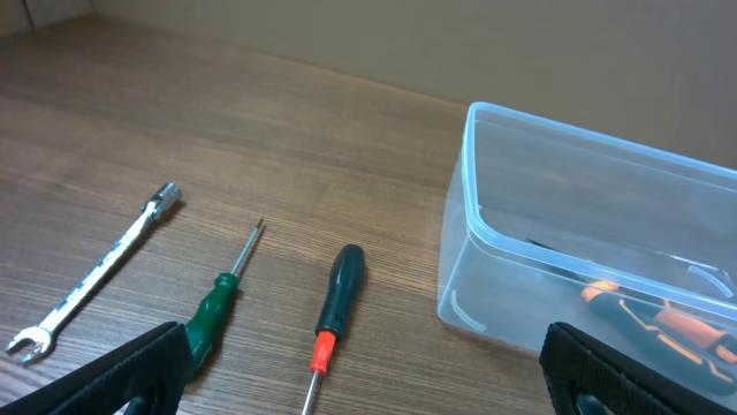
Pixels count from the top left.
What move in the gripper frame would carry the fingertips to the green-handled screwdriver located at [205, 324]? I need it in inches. The gripper should go 3.8 inches left, 3.4 inches down and 3.8 inches forward.
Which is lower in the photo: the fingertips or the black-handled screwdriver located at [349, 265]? The fingertips are lower in the photo.
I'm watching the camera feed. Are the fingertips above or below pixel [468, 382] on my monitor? The fingertips appear above pixel [468, 382] in the photo.
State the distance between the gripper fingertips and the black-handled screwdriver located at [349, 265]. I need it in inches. Roughly 6.9 inches.
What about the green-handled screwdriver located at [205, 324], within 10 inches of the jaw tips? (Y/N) Y
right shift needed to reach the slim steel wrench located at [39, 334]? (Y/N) N
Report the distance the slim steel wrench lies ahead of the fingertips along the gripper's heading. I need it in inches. That'd be 3.2 inches.
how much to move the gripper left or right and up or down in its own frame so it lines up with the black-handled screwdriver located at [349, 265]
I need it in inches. It's 0.5 inches left and 3.3 inches down.
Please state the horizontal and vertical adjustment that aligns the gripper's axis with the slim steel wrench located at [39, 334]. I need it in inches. Aligning the claw with the slim steel wrench located at [39, 334] in gripper coordinates takes 7.2 inches left and 3.2 inches down.
